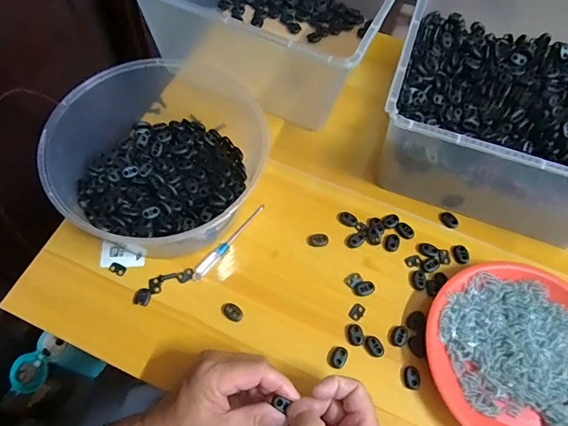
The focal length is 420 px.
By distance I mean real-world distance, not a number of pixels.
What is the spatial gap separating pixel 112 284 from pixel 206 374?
170mm

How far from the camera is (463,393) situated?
0.432 metres

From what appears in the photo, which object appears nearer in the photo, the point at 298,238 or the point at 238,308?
the point at 238,308

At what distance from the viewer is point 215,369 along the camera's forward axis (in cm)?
35.0

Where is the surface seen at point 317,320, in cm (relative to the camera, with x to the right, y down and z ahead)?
(3.6, 11.6, 46.3)

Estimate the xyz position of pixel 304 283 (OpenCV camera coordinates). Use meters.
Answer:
(0.022, 0.080, 0.482)

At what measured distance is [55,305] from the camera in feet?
1.414

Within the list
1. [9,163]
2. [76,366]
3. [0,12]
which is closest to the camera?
[0,12]

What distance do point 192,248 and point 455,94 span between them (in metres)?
0.399

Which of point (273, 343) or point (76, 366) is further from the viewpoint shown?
point (76, 366)

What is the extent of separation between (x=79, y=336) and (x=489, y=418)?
0.413 m

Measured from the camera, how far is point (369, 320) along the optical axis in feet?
1.511

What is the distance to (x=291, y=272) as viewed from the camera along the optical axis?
487 mm

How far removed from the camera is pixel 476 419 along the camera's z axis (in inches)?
16.43

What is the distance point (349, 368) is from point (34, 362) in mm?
534

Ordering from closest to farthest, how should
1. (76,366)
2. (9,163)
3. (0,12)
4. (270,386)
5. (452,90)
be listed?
(270,386) < (0,12) < (9,163) < (452,90) < (76,366)

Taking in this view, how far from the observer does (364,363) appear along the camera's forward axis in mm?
439

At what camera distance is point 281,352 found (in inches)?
17.58

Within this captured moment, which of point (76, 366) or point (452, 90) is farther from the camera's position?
point (76, 366)

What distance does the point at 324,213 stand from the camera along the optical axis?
52.0cm

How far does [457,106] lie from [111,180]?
44.8cm

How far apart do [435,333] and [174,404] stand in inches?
10.33

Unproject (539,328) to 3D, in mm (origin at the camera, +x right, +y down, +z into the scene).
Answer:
(263, 119, 455)
